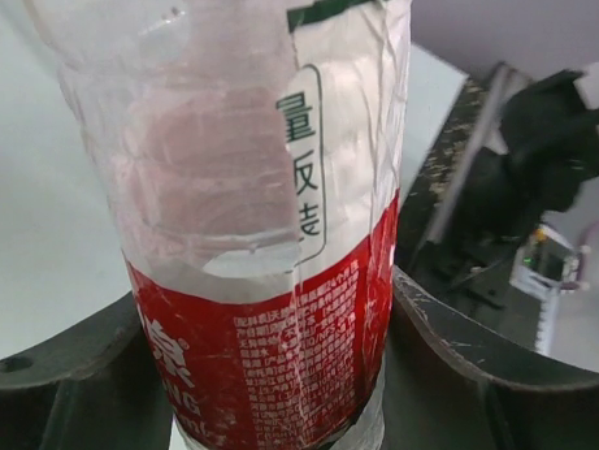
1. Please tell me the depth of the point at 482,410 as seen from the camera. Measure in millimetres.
65 millimetres
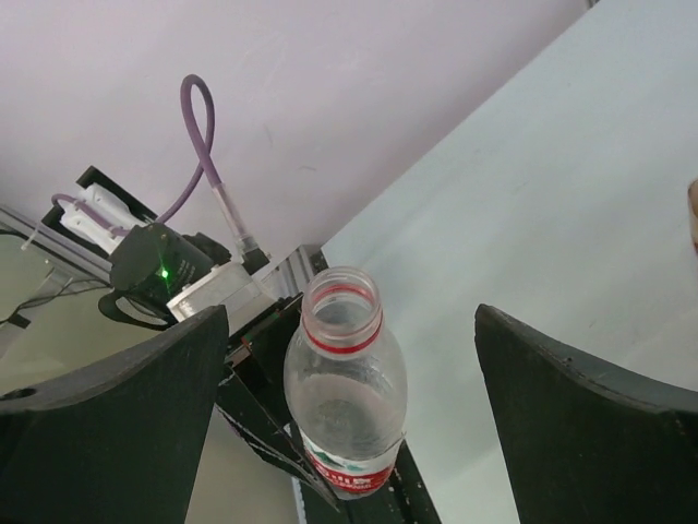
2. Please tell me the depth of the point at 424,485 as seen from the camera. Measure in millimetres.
443 millimetres
